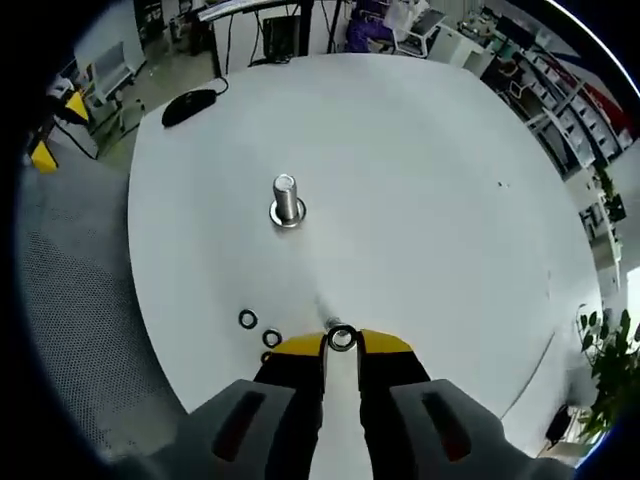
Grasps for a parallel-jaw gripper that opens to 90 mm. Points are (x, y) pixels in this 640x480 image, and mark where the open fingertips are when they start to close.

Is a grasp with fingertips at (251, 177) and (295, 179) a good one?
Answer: No

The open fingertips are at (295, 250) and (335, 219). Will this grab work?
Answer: No

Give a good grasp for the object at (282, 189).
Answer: [[264, 204], [308, 197]]

